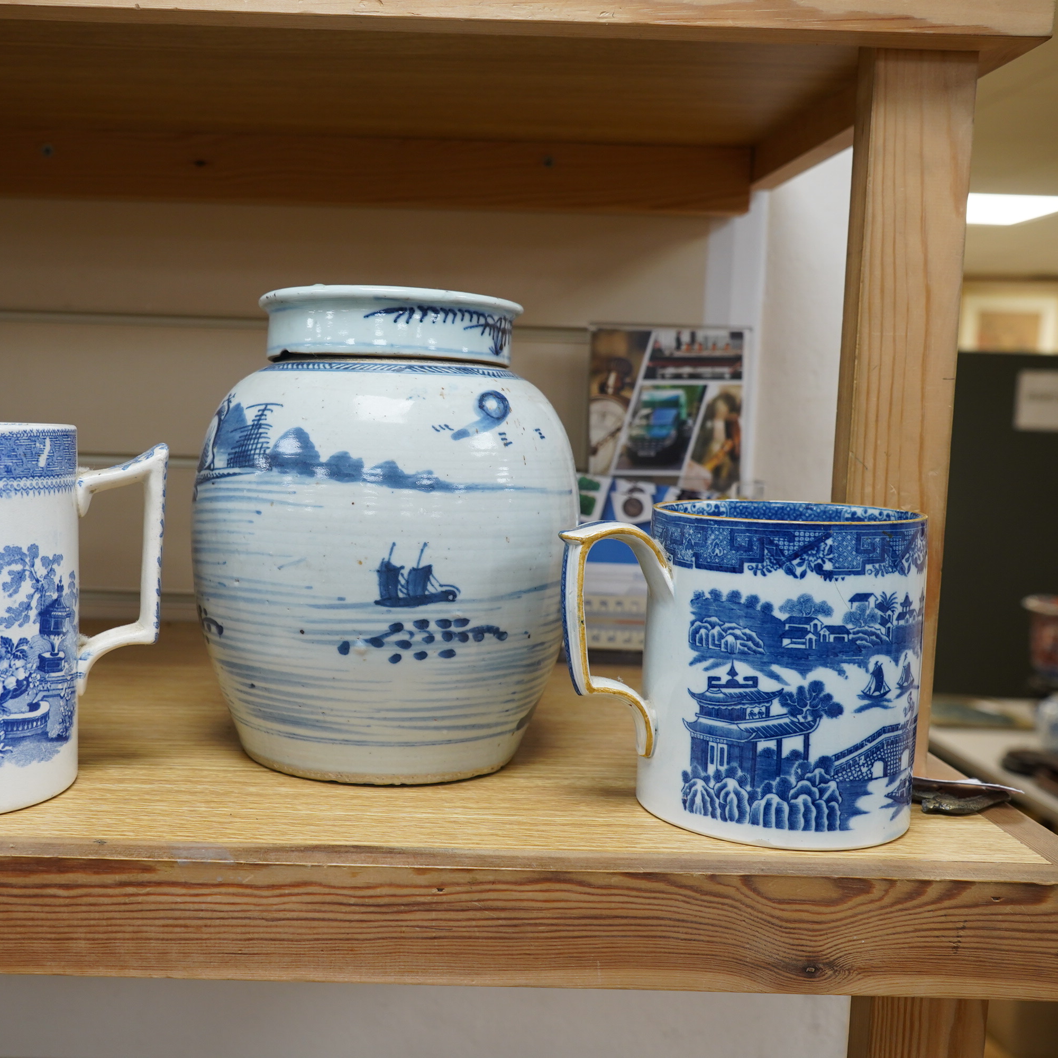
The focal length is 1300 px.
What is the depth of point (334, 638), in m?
0.510
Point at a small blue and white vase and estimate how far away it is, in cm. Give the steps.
Pixel: (384, 535)
Endpoints: (374, 783), (389, 286)
Size in the image = √((389 − 374)² + (783 − 286)²) = 497 px
Real size ≈ 19.8 cm
Distance from the camera = focal length × real size / size in the image = 1300 × 19.8 / 497 = 51.8 cm
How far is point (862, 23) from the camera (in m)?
0.506
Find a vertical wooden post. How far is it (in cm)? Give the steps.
Pixel: (904, 302)
Endpoints: (911, 54), (917, 767)
Size in the image = √((917 − 911)² + (767 − 54)²) = 713 px
Real size ≈ 29.0 cm
Distance from the camera = focal length × real size / size in the image = 1300 × 29.0 / 713 = 52.9 cm
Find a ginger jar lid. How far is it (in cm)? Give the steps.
Pixel: (390, 322)
Endpoints: (260, 306), (511, 328)
Size in the image = √((511 − 260)² + (328 − 306)²) = 252 px
Real size ≈ 10.3 cm
Distance from the camera = focal length × real size / size in the image = 1300 × 10.3 / 252 = 53.1 cm
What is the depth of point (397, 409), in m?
0.508
